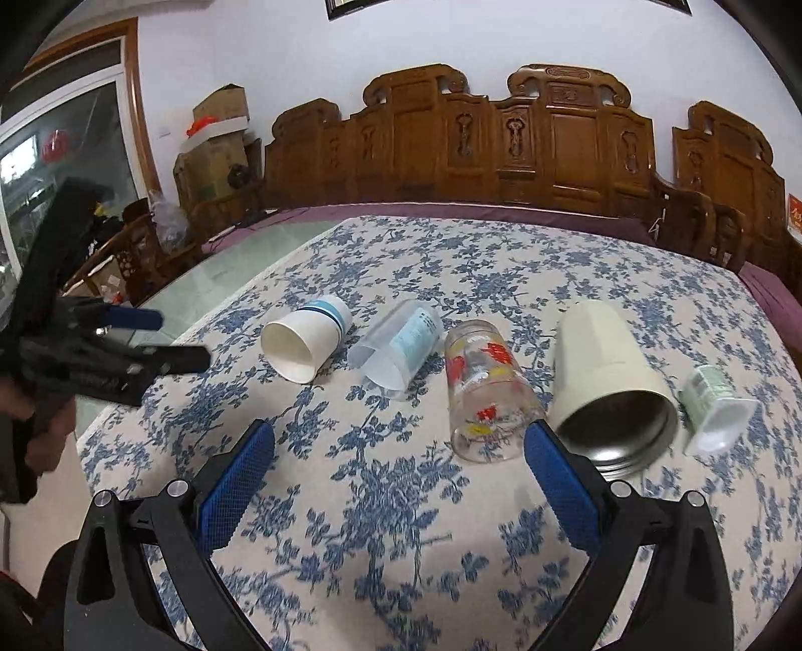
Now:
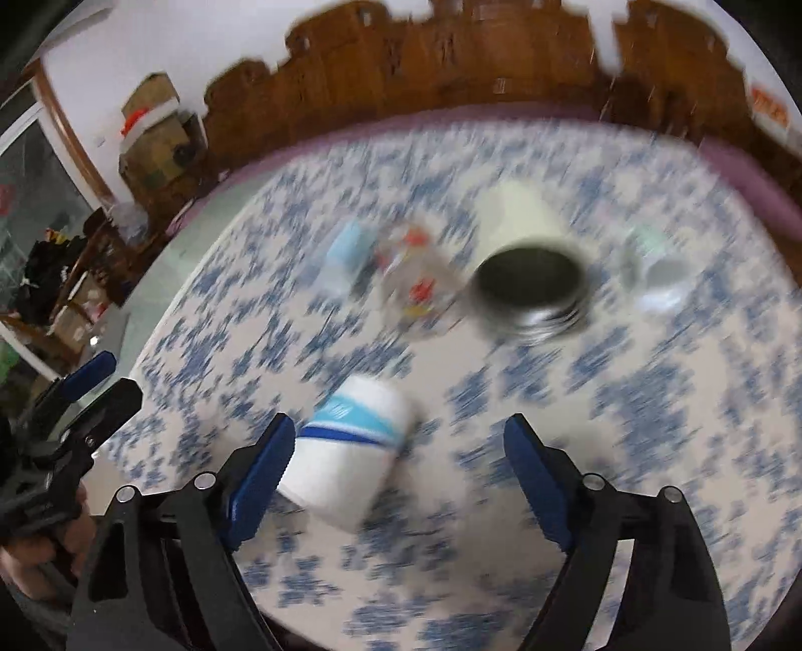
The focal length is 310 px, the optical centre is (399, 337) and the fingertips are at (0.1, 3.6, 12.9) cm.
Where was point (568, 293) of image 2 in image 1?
[641, 434]
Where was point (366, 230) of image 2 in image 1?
[430, 319]
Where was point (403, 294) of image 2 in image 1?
[467, 409]
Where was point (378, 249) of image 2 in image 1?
[447, 348]
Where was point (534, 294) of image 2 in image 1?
[610, 431]
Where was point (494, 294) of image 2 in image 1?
[574, 426]
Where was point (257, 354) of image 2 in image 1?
[280, 427]
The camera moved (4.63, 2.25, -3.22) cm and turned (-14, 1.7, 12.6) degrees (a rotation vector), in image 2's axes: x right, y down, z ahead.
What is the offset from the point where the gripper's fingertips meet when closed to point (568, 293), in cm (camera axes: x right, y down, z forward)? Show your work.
Match in image 1: (641, 434)
Lens distortion: too large to triangulate
Estimated depth ~ 20.8 cm
Right of the camera ~ 12.8 cm
Down from the camera ~ -3.3 cm
Offset = (right, down, depth) - fingertips = (12.8, -3.3, 20.8) - (0.1, 3.6, 12.9) = (12.7, -6.9, 7.9) cm
Between the fingers? no
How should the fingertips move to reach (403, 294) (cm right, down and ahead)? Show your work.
Match in image 1: (467, 409)
Lens distortion: small
With the camera's turn undone = (467, 409) rotated by (14, -1.7, -12.6) degrees = (462, 317)
Shift in x = 462 - 403 = 59 px
Pixels from centre = 462 - 399 = 63 px
Depth = (focal length * move right - pixels from centre * move ahead) / shift = (310 * 4.63 - 63 * (-3.22)) / 59 = (1435.3 - (-202.86)) / 59 = 1638.16 / 59 = 27.8 cm
Right of the camera = (x - centre x) * depth / focal length = (403 - 399) * 27.8 / 310 = 0.4 cm
Down from the camera = (y - centre y) * depth / focal length = (294 - 337) * 27.8 / 310 = -3.9 cm
Offset = (right, down, depth) - fingertips = (0.4, -3.9, 27.8) - (0.1, 3.6, 12.9) = (0.3, -7.5, 14.9) cm
Between the fingers? no
